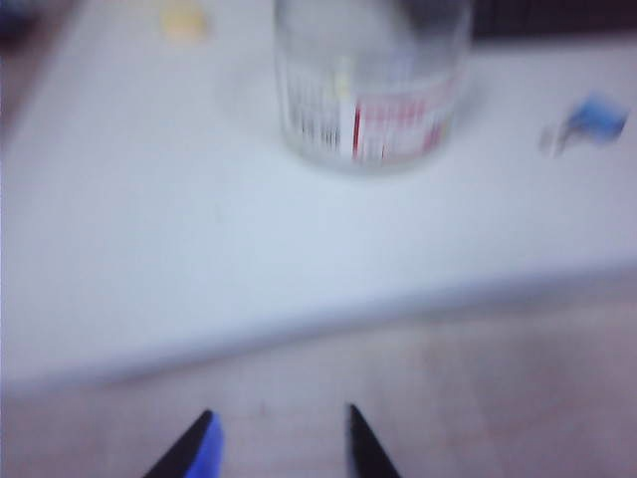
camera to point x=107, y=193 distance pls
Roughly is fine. 9 in
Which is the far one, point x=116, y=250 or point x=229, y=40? point x=229, y=40
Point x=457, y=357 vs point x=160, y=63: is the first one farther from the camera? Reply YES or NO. NO
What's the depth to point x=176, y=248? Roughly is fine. 8 in
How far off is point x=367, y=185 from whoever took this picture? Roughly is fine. 9 in
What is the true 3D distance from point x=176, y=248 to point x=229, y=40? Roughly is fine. 8 in
